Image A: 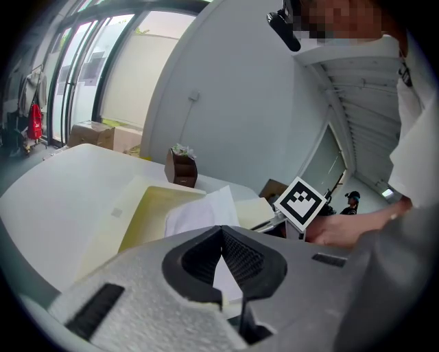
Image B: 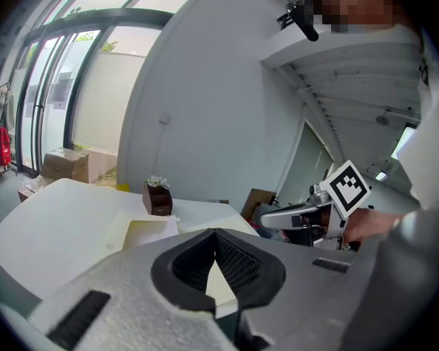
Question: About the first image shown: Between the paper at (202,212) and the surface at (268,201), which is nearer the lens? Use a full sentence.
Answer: Checking the surface at (268,201) against the paper at (202,212), the one with less depth is the paper at (202,212).

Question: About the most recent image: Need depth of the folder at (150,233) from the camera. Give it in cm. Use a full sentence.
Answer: The picture puts the folder at (150,233) at a depth of 32.4 cm.

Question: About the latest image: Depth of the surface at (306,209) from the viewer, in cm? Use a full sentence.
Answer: The picture puts the surface at (306,209) at a depth of 14.6 cm.

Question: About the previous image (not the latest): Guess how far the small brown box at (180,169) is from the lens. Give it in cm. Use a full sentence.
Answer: The estimated depth of the small brown box at (180,169) from the camera is 40.2 cm.

